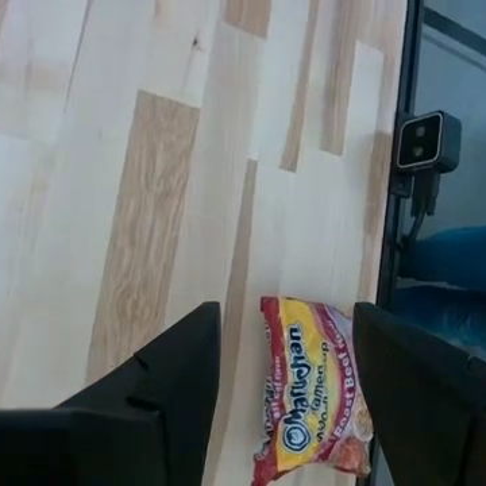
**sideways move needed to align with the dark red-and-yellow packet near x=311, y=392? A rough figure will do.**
Should be 3 centimeters right.

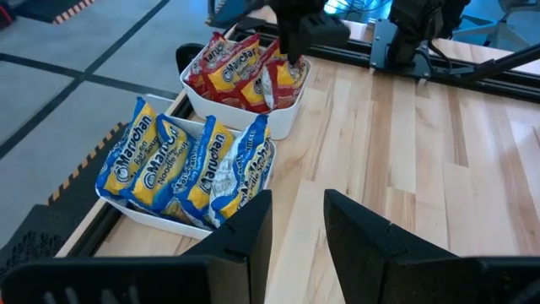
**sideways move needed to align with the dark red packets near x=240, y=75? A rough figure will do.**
Should be 6 centimeters left.

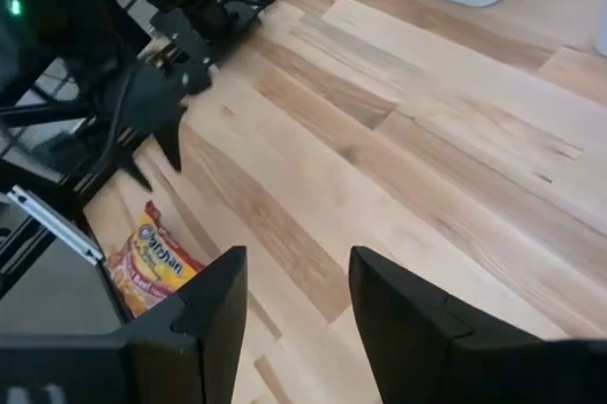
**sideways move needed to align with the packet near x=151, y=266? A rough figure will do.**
Should be 15 centimeters left.

